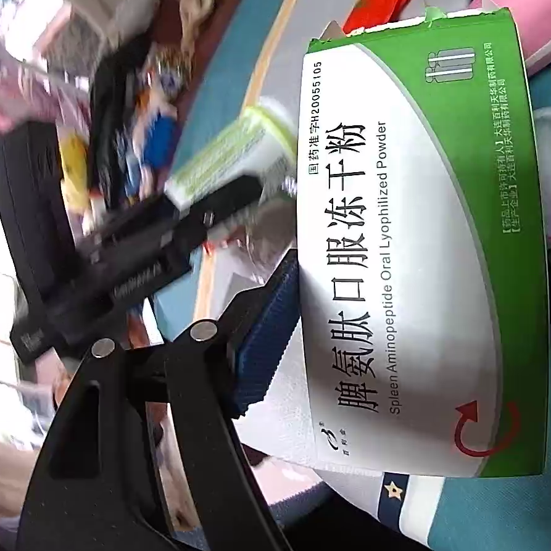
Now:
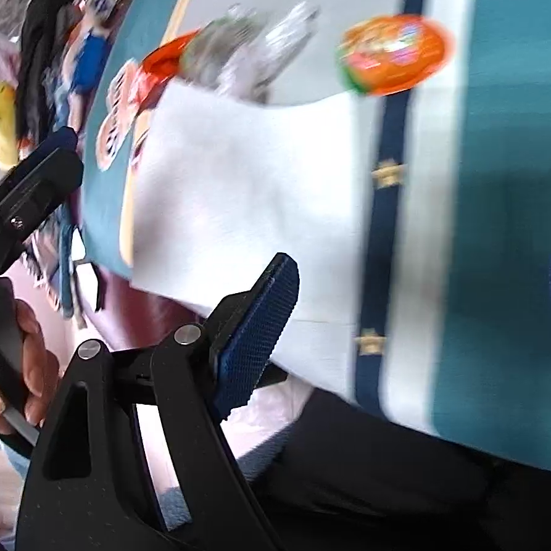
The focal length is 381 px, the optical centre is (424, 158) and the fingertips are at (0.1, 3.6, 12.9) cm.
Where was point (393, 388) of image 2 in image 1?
[409, 516]
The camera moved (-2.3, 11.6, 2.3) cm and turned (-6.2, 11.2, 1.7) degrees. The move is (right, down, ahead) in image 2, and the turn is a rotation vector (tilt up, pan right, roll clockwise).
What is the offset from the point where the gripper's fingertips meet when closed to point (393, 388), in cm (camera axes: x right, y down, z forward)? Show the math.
Same point in image 1: (409, 516)
Lens distortion: too large to triangulate
Depth by eye ≈ 17.2 cm
Right of the camera ≈ -1.6 cm
Down from the camera ≈ 12.0 cm
Offset = (right, down, depth) - fingertips = (-1.6, 12.0, 17.2) - (0.1, 3.6, 12.9) = (-1.7, 8.4, 4.3) cm
Would closing now pinch that exact spot? no
